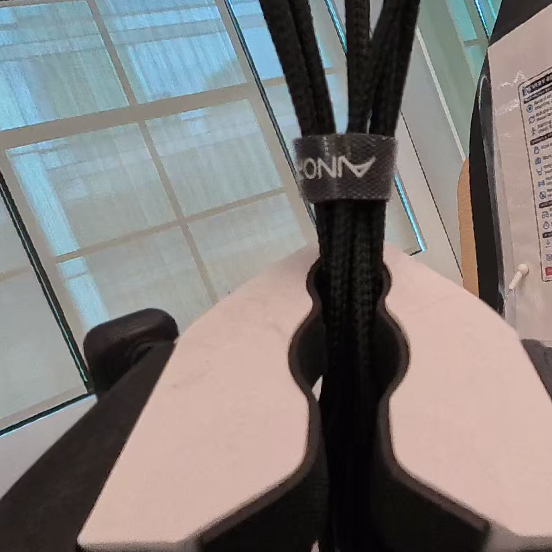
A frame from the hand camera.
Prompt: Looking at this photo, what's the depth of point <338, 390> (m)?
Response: ~0.113 meters

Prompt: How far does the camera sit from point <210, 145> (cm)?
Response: ~334.7 centimeters

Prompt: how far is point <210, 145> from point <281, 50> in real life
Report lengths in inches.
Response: ~131.6 inches

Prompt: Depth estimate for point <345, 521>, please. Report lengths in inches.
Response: ~4.5 inches

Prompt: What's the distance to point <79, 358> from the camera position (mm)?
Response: ~2926 millimeters

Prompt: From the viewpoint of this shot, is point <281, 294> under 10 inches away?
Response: yep

